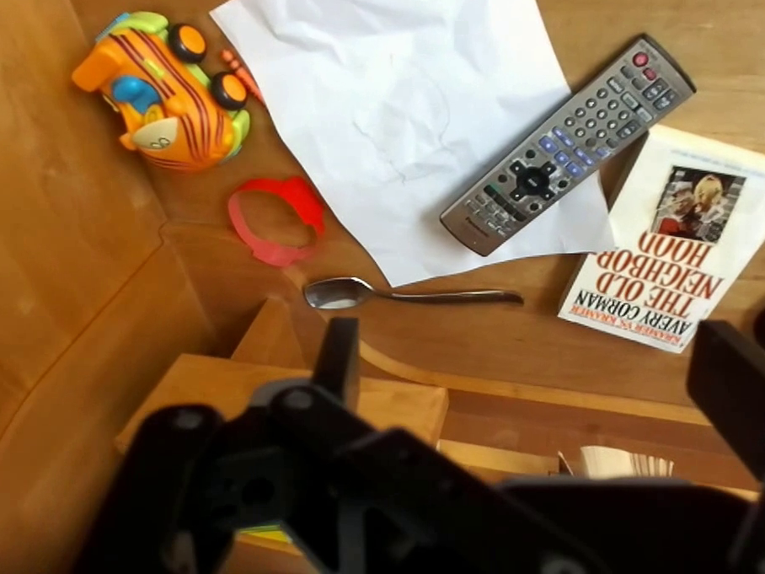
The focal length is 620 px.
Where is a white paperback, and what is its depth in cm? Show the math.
Location: (706, 193)
Endpoints: (612, 207), (740, 272)
Size in pixels = sqrt((740 - 612)^2 + (272 - 207)^2) = 144 px
True size: about 10.6 cm
Depth = focal length * true size / size in pixels = 620 * 10.6 / 144 = 45.6 cm
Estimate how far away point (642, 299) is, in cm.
48.5
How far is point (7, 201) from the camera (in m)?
0.443
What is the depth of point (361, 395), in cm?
41.1
